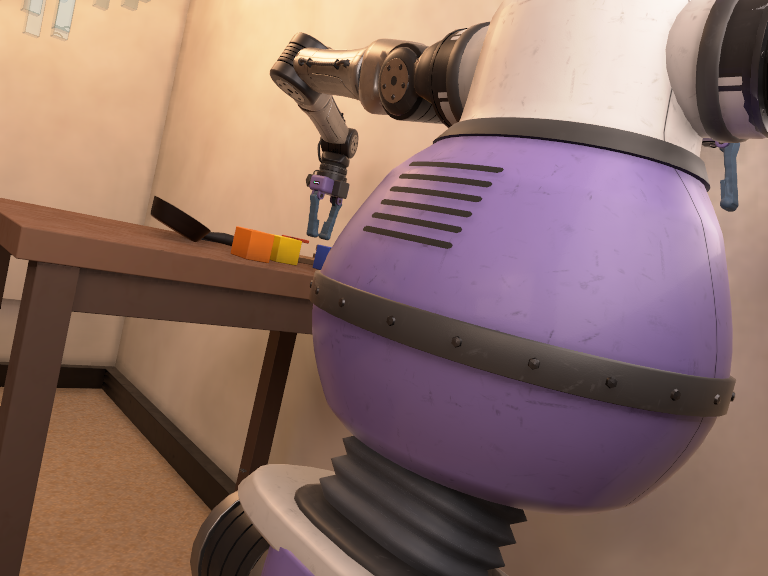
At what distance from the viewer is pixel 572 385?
428 mm

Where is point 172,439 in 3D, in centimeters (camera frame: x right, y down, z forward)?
(-71.0, 50.8, 207.4)

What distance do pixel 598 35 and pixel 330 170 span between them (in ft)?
2.93

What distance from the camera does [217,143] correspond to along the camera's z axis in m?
2.23

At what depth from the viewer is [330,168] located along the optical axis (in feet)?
4.50

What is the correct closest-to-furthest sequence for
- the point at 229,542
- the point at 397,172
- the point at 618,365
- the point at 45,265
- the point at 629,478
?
the point at 618,365 → the point at 629,478 → the point at 397,172 → the point at 229,542 → the point at 45,265

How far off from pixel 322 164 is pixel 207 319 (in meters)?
0.58

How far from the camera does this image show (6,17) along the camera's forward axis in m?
2.22

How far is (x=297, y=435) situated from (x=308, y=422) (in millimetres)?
59

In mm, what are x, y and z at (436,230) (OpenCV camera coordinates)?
(42, -46, 497)

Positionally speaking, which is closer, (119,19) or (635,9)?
(635,9)

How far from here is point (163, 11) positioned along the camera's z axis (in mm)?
2546

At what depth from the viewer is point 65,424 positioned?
2195mm

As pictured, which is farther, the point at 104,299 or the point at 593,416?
the point at 104,299

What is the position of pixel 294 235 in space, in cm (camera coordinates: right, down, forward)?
(-25.6, -15.0, 176.7)

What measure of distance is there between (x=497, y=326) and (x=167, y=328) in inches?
82.93

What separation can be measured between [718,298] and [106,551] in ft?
4.98

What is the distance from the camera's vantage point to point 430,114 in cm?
81.8

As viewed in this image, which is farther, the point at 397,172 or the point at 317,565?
the point at 397,172

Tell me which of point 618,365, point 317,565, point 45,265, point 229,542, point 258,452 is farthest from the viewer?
point 258,452

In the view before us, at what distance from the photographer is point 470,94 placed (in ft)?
2.12

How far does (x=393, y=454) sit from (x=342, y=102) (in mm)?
1327

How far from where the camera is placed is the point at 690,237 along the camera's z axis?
47.9cm
